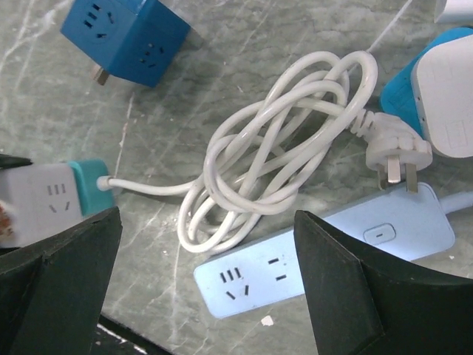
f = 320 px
Query: Does the claw lie to the right of the blue cube-shaped plastic socket adapter seen at (128, 32) here? Reply YES or NO.
Result: YES
Query: Compared to the blue cube-shaped plastic socket adapter seen at (128, 32), is the white adapter seen at (469, 73) more to the left or to the right in this photo?
Result: Right
Query: would the gripper's fingertips end up short of the blue cube-shaped plastic socket adapter seen at (128, 32) after going 7 centimetres forward? Reply YES or NO.
Result: YES
